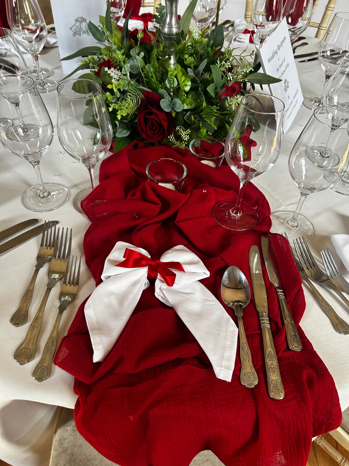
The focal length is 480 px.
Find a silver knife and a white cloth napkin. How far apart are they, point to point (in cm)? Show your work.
Silver knife: at (265, 325), depth ≈ 59.6 cm
White cloth napkin: at (177, 296), depth ≈ 60.5 cm
Gap across the image ≈ 11.6 cm
Depth gap = 60.5 - 59.6 = 0.9 cm
Distance = √(gap across the image² + depth gap²) = √(11.6² + 0.9²) = 11.6 cm
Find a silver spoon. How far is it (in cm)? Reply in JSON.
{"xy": [237, 303], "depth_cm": 61.6}
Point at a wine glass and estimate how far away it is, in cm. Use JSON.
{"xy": [250, 153], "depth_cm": 70.0}
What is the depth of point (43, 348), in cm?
58.3
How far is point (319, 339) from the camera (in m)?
0.618
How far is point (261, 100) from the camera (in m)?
0.675
